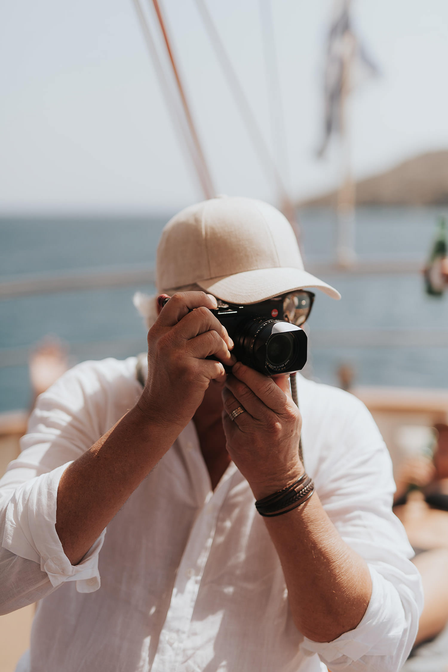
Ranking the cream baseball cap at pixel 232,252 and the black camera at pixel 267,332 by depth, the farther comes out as the cream baseball cap.
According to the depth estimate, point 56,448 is eighty-one centimetres from the camera.
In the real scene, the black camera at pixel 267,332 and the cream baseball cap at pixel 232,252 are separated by sixteen centimetres, point to point.
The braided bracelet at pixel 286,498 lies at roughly seventy-five centimetres from the camera.
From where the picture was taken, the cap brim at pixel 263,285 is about eighty-two centimetres away.
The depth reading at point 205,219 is eighty-five centimetres.
